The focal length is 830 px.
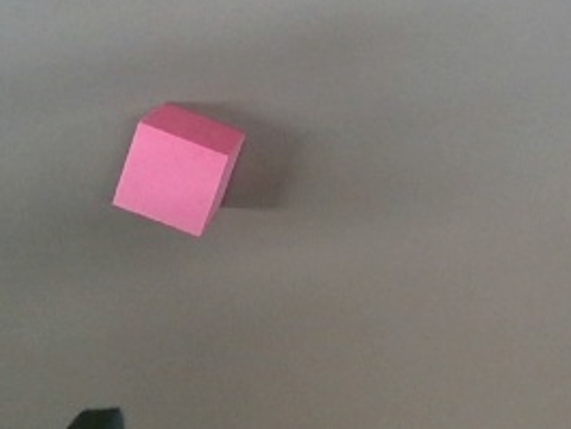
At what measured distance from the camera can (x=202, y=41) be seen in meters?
0.574

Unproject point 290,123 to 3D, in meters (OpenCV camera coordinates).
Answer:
(0.005, -0.064, 0.584)

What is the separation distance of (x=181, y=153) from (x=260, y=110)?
76 mm

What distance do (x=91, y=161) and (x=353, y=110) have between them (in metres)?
0.189

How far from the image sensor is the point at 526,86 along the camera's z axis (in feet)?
1.797

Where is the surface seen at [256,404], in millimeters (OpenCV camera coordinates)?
(-19, 142, 664)

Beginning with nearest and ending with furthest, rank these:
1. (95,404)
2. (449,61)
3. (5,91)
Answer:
(449,61)
(5,91)
(95,404)

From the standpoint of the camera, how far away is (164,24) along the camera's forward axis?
1.885ft

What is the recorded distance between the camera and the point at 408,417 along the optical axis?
649 mm

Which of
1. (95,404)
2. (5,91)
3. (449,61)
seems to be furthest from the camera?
(95,404)

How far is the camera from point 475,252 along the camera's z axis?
595 millimetres

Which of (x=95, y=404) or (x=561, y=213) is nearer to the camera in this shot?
(x=561, y=213)

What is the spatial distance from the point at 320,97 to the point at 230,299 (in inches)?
6.57

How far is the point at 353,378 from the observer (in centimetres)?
64.4

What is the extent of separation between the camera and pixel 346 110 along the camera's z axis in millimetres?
574

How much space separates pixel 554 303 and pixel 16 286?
396 mm

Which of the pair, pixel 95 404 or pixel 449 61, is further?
pixel 95 404

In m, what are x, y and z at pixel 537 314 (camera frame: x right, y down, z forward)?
(0.185, 0.074, 0.604)

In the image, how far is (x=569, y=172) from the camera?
563 mm

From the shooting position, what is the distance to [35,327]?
26.35 inches

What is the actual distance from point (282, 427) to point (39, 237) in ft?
0.753

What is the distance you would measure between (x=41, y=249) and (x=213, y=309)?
0.430 feet
